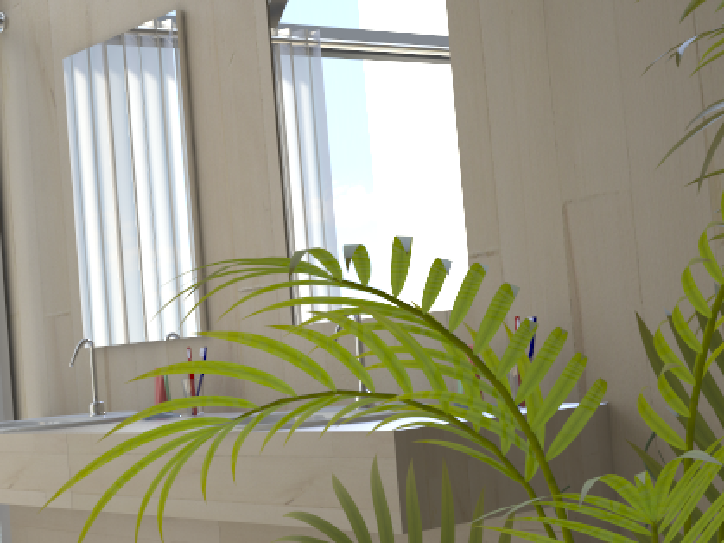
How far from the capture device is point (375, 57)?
11.3ft

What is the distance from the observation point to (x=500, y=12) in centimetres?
312

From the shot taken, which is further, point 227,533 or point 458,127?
point 227,533

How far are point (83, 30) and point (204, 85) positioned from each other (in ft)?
2.27

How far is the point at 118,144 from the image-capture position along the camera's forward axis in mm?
4328

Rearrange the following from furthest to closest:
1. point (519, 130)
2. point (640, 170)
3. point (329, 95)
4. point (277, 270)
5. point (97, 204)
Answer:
point (97, 204)
point (329, 95)
point (519, 130)
point (640, 170)
point (277, 270)

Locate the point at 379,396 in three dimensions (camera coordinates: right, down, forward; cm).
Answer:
(2, 11, 135)

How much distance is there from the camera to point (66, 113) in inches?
182

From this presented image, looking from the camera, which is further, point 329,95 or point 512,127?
point 329,95

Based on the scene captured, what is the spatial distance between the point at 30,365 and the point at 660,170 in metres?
2.66

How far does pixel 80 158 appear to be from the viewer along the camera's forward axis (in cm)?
451

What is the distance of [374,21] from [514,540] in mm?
1218

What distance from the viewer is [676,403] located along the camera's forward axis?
1.25m

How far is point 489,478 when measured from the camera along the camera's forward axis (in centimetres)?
273

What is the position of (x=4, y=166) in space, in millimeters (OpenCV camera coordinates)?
(-1167, -341, 4970)

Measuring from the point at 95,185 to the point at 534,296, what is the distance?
70.6 inches

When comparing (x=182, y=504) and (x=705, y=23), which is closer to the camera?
(x=705, y=23)

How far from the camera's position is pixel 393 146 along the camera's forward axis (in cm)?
341

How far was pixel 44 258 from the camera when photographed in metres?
4.77

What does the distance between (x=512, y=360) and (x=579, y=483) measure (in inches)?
65.9

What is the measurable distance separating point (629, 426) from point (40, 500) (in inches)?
59.7

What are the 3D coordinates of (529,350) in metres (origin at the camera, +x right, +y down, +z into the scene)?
(0.33, 0.15, 3.00)

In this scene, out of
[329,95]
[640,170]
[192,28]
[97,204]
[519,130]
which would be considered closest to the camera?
[640,170]
